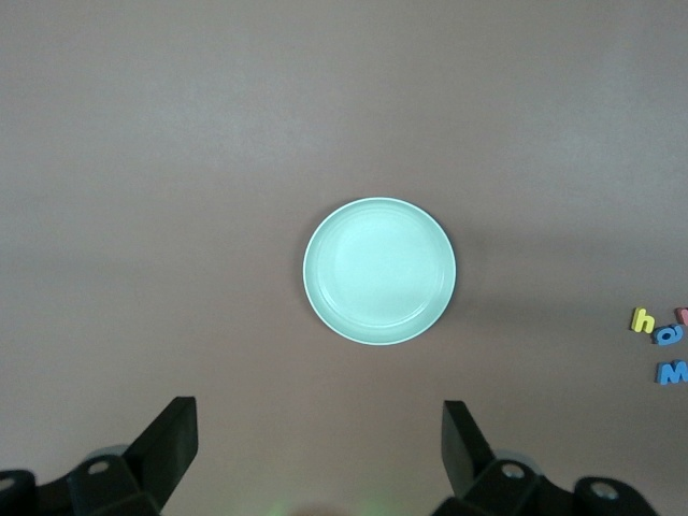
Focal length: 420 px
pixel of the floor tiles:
not in the image
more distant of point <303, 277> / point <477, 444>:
point <303, 277>
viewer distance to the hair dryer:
can't see any hair dryer
